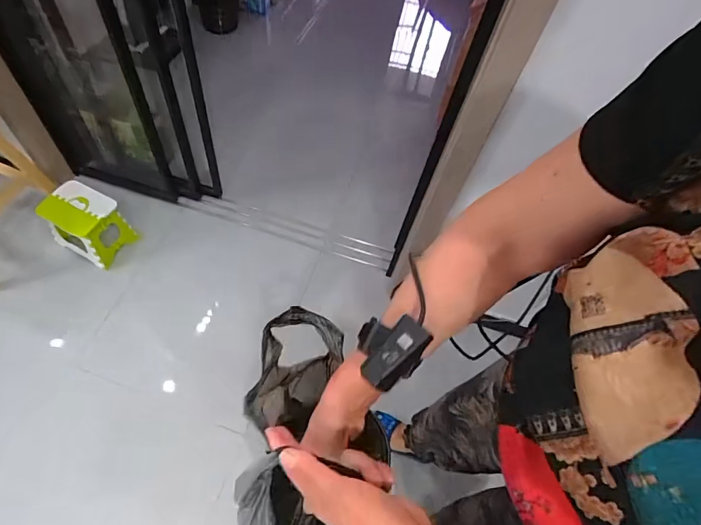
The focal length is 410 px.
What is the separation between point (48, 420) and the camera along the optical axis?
1.413 meters

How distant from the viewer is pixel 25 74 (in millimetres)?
1374

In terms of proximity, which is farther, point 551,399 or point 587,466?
point 551,399

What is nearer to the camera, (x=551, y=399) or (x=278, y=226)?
(x=551, y=399)

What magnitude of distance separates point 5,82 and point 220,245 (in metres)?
0.889

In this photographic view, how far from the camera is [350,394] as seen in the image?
417 millimetres

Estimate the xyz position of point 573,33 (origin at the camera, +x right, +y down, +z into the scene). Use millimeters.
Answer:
(362, -379, 720)

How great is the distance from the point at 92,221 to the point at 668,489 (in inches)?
58.48

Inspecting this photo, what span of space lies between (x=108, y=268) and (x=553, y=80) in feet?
4.653

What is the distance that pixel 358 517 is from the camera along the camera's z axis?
302 millimetres

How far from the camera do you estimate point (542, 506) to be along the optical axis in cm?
36.0

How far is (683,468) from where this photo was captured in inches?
8.30

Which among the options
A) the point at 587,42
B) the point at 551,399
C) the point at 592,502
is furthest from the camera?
the point at 587,42

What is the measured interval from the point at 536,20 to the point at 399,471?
1145 mm

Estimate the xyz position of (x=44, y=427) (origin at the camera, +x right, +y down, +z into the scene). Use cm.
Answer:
(-113.8, 61.4, 139.9)

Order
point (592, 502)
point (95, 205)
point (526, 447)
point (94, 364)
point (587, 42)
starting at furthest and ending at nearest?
point (94, 364)
point (95, 205)
point (587, 42)
point (526, 447)
point (592, 502)

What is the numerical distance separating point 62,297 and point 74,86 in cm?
82.3

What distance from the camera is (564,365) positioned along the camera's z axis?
2.137ft

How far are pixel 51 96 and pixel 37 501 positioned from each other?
1534 mm

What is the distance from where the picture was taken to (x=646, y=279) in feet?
0.760

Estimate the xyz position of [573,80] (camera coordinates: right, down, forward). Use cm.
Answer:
(40.2, -33.4, 79.8)

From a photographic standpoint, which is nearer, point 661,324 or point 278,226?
point 661,324

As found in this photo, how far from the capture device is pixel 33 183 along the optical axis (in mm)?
1414
